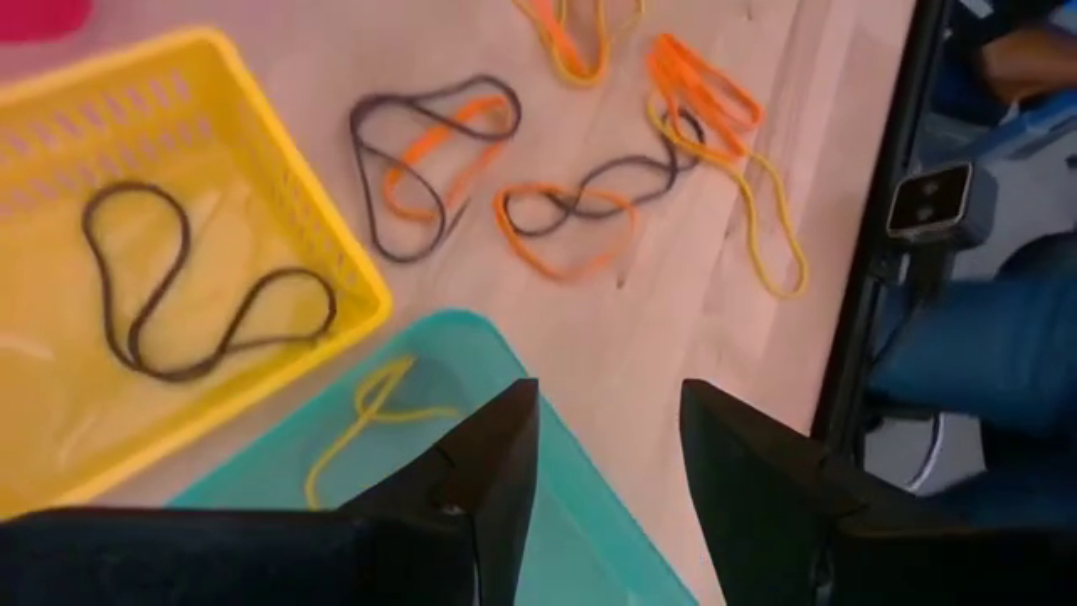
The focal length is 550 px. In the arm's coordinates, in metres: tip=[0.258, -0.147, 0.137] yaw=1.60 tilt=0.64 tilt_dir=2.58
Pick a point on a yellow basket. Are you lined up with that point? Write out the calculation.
Yellow basket: at (152, 115)
Where the gripper would land if it went straight down: (443, 403)
Offset right in the image ≈ -0.112 m
Offset up in the image ≈ 0.099 m
Image right, in the arm's axes = (cos(yaw), sin(yaw)) = (cos(1.60), sin(1.60)) = (-0.029, 1.000)
Image up, in the arm's axes = (-sin(yaw), cos(yaw)) = (-1.000, -0.029)
Move = offset right * image right + offset up * image up = -0.112 * (-0.029, 1.000) + 0.099 * (-1.000, -0.029) = (-0.096, -0.115) m
New position = tip + move = (0.258, -0.147) + (-0.096, -0.115) = (0.162, -0.262) m
Distance to move = sqrt((-0.096)^2 + (-0.115)^2) = 0.150 m
Lined up (within 0.02 m)? 0.150 >= 0.02, so no
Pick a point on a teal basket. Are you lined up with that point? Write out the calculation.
Teal basket: at (593, 561)
Where the gripper would land if it went straight down: (443, 403)
Offset right in the image ≈ 0.073 m
Offset up in the image ≈ -0.074 m
Image right, in the arm's axes = (cos(yaw), sin(yaw)) = (cos(1.60), sin(1.60)) = (-0.029, 1.000)
Image up, in the arm's axes = (-sin(yaw), cos(yaw)) = (-1.000, -0.029)
Move = offset right * image right + offset up * image up = 0.073 * (-0.029, 1.000) + (-0.074) * (-1.000, -0.029) = (0.072, 0.075) m
New position = tip + move = (0.258, -0.147) + (0.072, 0.075) = (0.330, -0.072) m
Distance to move = sqrt(0.072^2 + 0.075^2) = 0.104 m
Lined up (within 0.02 m)? 0.104 >= 0.02, so no
